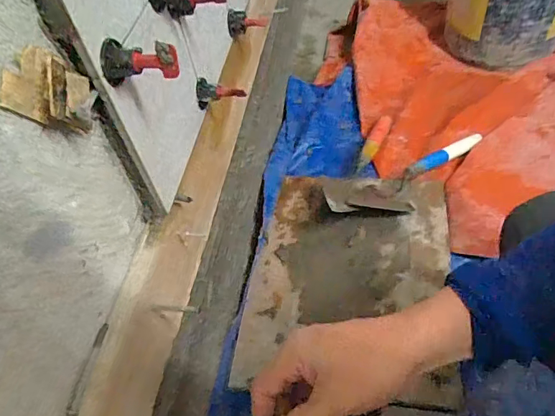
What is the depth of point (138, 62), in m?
0.315
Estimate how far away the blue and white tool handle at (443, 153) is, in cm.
90.9
